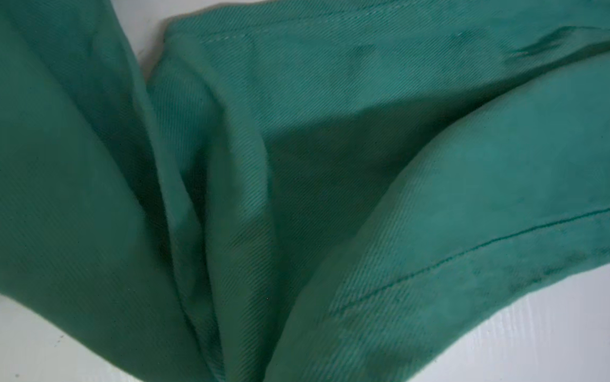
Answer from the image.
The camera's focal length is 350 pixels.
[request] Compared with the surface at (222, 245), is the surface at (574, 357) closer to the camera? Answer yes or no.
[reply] no
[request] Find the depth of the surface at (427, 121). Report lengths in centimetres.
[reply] around 21.5 cm
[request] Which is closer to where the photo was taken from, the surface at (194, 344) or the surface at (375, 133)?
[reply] the surface at (194, 344)
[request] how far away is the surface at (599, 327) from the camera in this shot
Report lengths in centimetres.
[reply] around 27.1 cm
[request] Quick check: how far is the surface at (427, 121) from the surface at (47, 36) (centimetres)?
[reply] around 19.4 cm
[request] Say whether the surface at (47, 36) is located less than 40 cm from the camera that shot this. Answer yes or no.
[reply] yes
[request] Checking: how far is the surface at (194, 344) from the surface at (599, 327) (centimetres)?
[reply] around 29.7 cm
